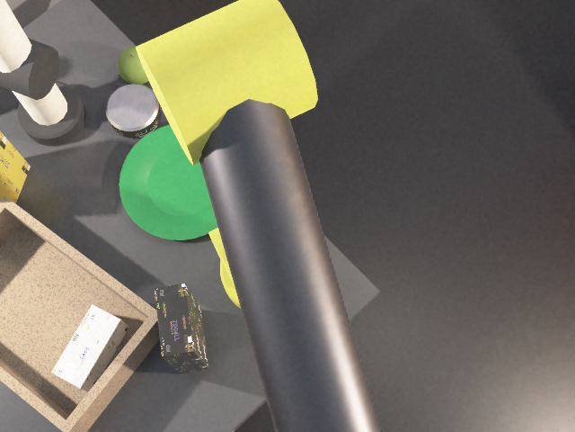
Distance of the can at (133, 111) from the lens, in m? About 1.22 m from the camera.
Which is nearer in depth, the plate at (165, 189) or the box at (181, 328)? Looks like the box.
How far is the box at (181, 328) located from the plate at (165, 189), in m? 0.30 m or so.
So how far is the can at (133, 111) from point (544, 173), in m? I get 1.38 m.
How far is point (54, 305) from me, looking through this camera, in m? Estimated at 1.16 m.
